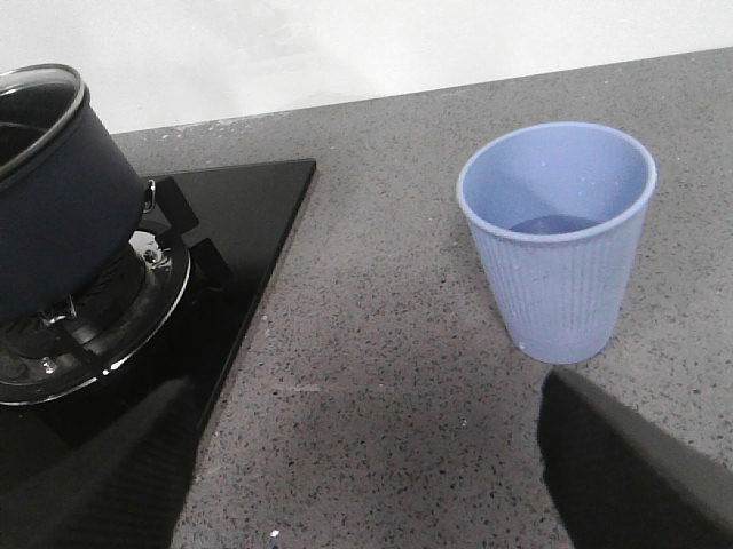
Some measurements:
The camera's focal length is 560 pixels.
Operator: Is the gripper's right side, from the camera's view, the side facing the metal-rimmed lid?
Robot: No.
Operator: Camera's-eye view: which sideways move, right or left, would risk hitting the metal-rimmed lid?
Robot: Left.
